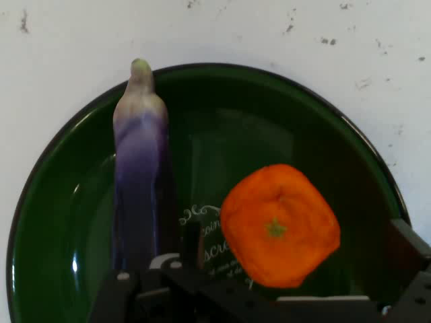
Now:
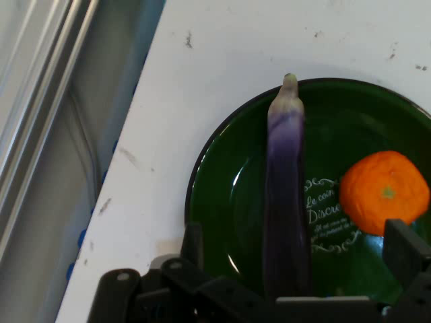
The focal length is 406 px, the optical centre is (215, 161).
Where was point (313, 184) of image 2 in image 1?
[193, 214]
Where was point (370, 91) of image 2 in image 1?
[252, 78]
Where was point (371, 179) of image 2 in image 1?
[252, 209]
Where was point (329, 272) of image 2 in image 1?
out of view
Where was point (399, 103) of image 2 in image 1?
[292, 93]
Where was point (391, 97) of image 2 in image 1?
[281, 86]
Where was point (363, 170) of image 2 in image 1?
[241, 197]
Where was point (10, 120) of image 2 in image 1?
out of view
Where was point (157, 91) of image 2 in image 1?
out of view
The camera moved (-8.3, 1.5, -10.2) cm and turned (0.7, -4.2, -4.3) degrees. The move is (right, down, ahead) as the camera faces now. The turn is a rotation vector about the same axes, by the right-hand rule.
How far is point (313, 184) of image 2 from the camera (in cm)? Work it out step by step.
Match in image 1: (193, 214)
Lens distortion: small
Without the rotation = (193, 214) rotated by (-0.7, 4.2, 4.3) degrees = (219, 218)
Parallax in x = 219 − 313 = -94 px
Pixels from centre = 219 − 215 = 4 px
Depth = (focal length × move right − pixels from centre × move ahead) / parallax = (406 × (-8.3) − 4 × (-10.2)) / (-94) = (-3369.8 − (-40.8)) / (-94) = -3329 / (-94) = 35.4 cm
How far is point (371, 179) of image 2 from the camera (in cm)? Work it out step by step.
Match in image 1: (252, 209)
Lens distortion: small
Without the rotation = (252, 209) rotated by (-0.7, 4.2, 4.3) degrees = (278, 218)
Parallax in x = 278 − 371 = -93 px
Pixels from centre = 278 − 215 = 63 px
Depth = (focal length × move right − pixels from centre × move ahead) / parallax = (406 × (-8.3) − 63 × (-10.2)) / (-93) = (-3369.8 − (-642.6)) / (-93) = -2727.2 / (-93) = 29.3 cm
